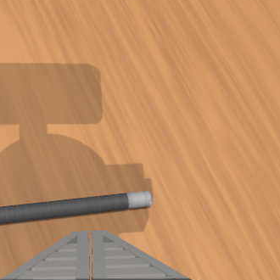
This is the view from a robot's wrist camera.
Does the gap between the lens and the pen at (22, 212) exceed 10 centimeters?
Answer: Yep.
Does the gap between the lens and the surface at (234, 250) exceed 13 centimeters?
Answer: Yep.
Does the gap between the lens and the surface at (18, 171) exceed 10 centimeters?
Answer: Yep.
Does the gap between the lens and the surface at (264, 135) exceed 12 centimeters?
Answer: Yep.
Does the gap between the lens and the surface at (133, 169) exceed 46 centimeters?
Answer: Nope.
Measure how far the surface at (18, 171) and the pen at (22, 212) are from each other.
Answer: Around 2.6 centimeters, point to point.
